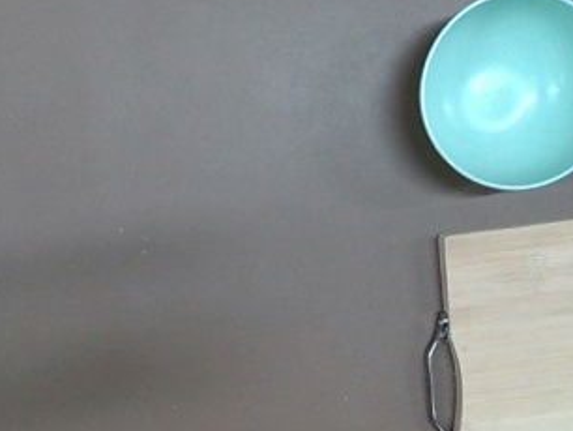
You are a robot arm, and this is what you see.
The camera sees the spot at [289, 340] at a depth of 22 in.
The spot at [88, 192] appears at a camera distance of 21 in.
The distance from the spot at [235, 366] to the spot at [540, 83] is 12 in.
From the lens, the spot at [469, 81] is about 22 in away.
The estimated depth of the spot at [540, 83] from the camera is 22 in.
